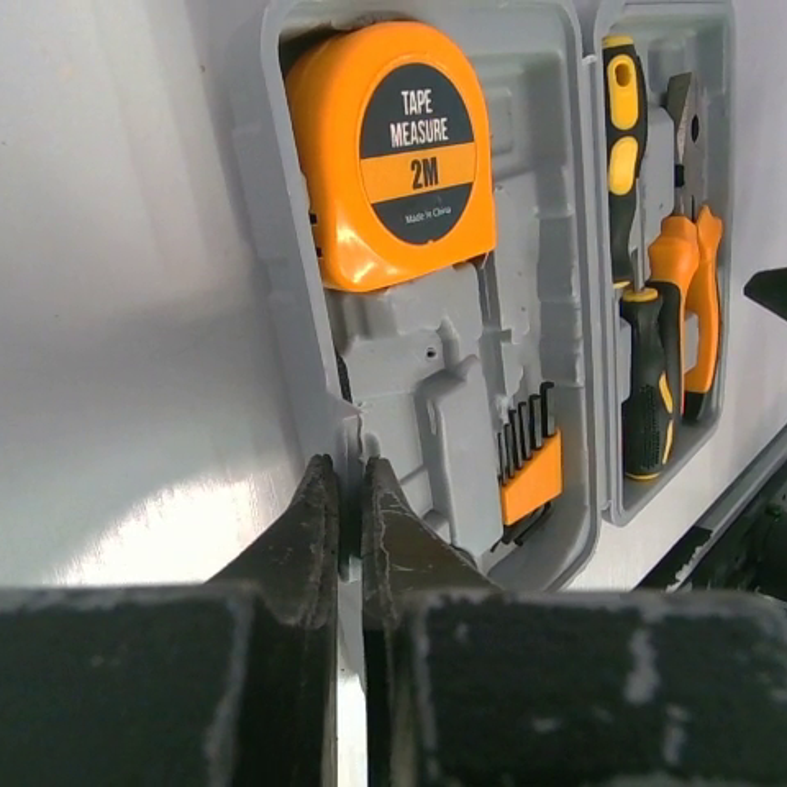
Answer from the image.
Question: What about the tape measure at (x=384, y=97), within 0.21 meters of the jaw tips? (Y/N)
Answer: Y

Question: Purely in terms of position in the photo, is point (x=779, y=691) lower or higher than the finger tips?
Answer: lower

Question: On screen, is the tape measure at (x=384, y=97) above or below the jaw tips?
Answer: above

